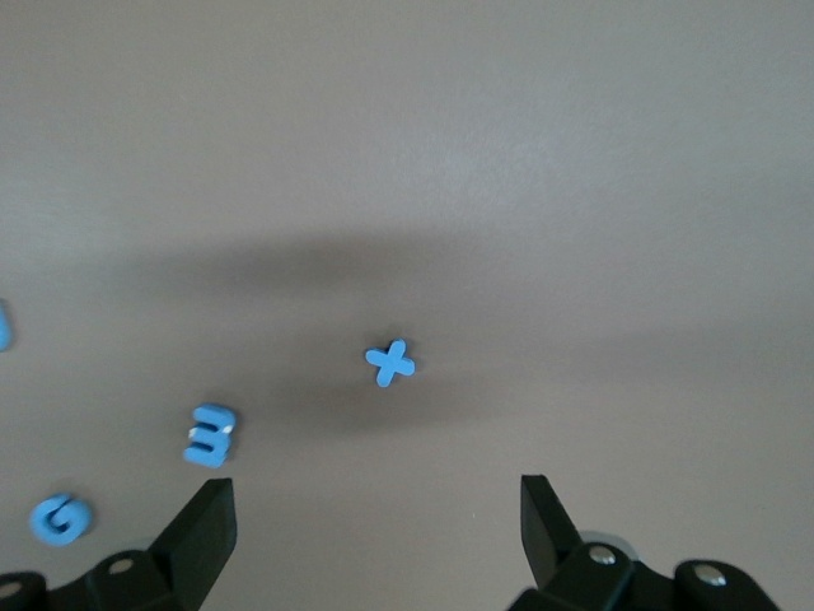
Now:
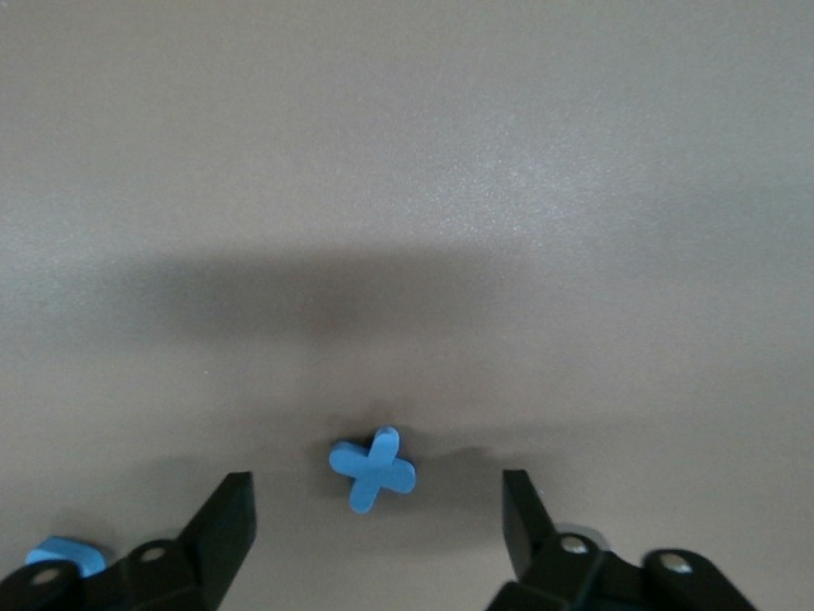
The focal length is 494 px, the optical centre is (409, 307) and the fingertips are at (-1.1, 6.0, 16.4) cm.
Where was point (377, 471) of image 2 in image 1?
[392, 362]
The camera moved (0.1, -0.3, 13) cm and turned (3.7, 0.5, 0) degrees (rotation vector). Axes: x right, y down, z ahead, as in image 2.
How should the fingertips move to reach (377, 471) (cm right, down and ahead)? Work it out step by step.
Same point in image 1: (392, 362)
Lens distortion: small
Corrected for the turn = (392, 362) rotated by (-3.7, -0.5, 0) degrees = (388, 395)
Shift in y = 395 - 471 = -76 px
Pixels from centre = 395 - 307 = 88 px
Depth = (focal length * move down - pixels from centre * move ahead) / shift = (494 * (-0.3) - 88 * 13) / (-76) = (-148.2 - 1144) / (-76) = -1292.2 / (-76) = 17.0 cm
Right of the camera = (x - centre x) * depth / focal length = (377 - 409) * 17.0 / 494 = -1.1 cm
Down from the camera = (y - centre y) * depth / focal length = (471 - 307) * 17.0 / 494 = 5.6 cm
From the fingertips = (right, down, depth) - fingertips = (-1.1, 5.6, 17.0) - (-1.1, 6.0, 16.4) = (0.0, -0.4, 0.6) cm
Between the fingers? maybe
